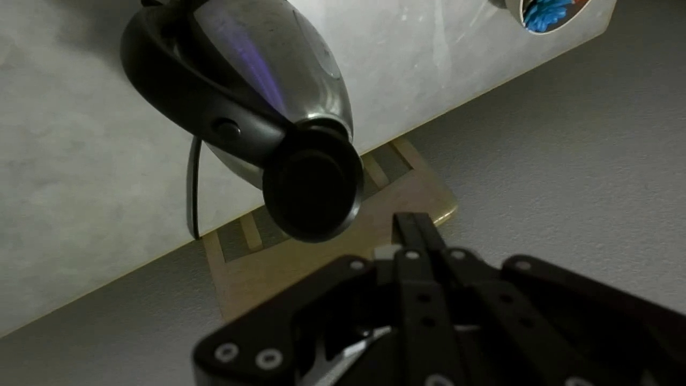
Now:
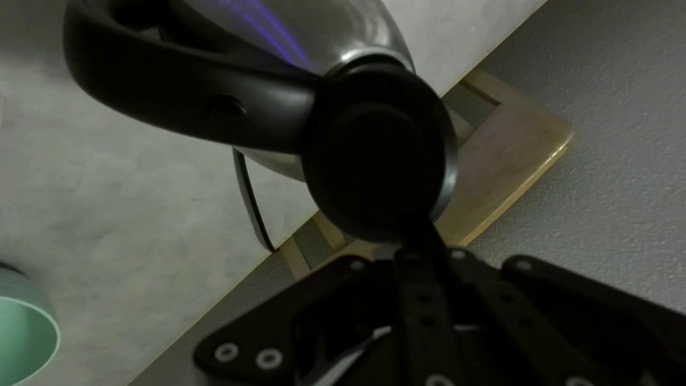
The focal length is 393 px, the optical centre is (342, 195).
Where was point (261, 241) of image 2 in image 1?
[190, 226]
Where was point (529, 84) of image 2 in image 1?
[439, 160]
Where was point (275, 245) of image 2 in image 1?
[200, 233]
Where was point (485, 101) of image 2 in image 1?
[403, 163]
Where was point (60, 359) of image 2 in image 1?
out of view
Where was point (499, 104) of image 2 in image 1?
[412, 169]
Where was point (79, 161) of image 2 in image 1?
[56, 114]
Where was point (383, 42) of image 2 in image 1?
[336, 112]
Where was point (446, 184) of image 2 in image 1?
[350, 213]
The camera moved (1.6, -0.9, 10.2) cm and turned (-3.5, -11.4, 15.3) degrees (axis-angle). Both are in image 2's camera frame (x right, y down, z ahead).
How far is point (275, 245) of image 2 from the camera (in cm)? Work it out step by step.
Match in image 1: (200, 233)
Lens distortion: small
Corrected for the turn = (200, 233) rotated by (3.5, 11.4, -15.3) degrees = (294, 232)
Shift in x = 294 - 275 = 19 px
Pixels from centre = 294 - 342 = -48 px
Depth = (focal length * move right - pixels from centre * move ahead) / shift = (393 * 1.6 - (-48) * 10.2) / 19 = (628.8 - (-489.6)) / 19 = 1118.4 / 19 = 58.9 cm
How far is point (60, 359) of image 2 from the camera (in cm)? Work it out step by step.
Match in image 1: out of view, so can't triangulate
Estimated depth ~ 51.3 cm
